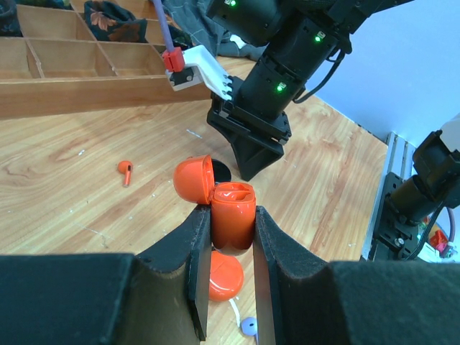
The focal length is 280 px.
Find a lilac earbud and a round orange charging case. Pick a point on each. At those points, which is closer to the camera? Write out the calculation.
Lilac earbud: at (248, 323), depth ~ 26.4 cm
Round orange charging case: at (232, 199), depth ~ 12.4 cm
Depths: 12.4 < 26.4
Closer: round orange charging case
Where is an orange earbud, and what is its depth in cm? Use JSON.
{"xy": [125, 167], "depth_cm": 32.3}
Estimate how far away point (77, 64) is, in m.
0.401
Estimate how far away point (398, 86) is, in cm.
66.8
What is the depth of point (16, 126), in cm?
31.4
